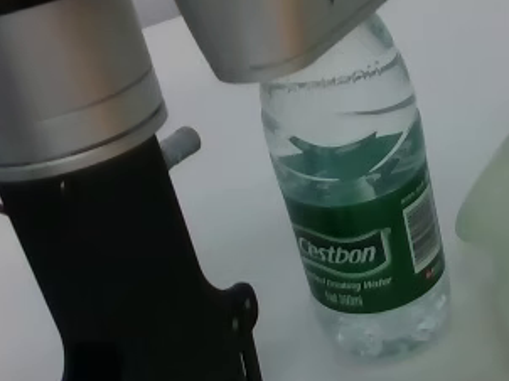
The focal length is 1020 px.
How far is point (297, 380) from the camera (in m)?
0.436
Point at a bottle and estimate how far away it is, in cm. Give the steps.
Position in the image: (341, 120)
Endpoints: (288, 213), (426, 174)
Size in the image = √((426 − 288)² + (213 − 174)²) = 143 px
Real size ≈ 5.5 cm
Distance = focal length × real size / size in the image = 1020 × 5.5 / 143 = 39.2 cm
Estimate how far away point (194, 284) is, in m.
0.312
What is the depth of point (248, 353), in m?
0.359
